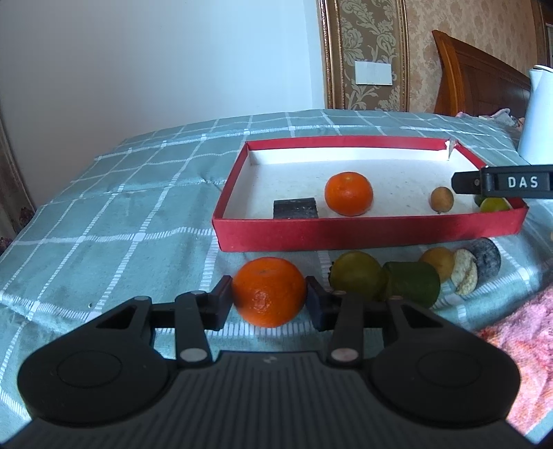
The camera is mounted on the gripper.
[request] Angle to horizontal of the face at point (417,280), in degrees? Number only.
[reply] 23
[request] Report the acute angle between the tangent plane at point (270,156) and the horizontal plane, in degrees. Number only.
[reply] 74
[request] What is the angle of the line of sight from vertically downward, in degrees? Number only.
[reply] 54
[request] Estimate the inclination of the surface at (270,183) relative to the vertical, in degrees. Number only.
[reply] 89
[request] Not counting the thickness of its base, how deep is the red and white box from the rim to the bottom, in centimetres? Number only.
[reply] 3
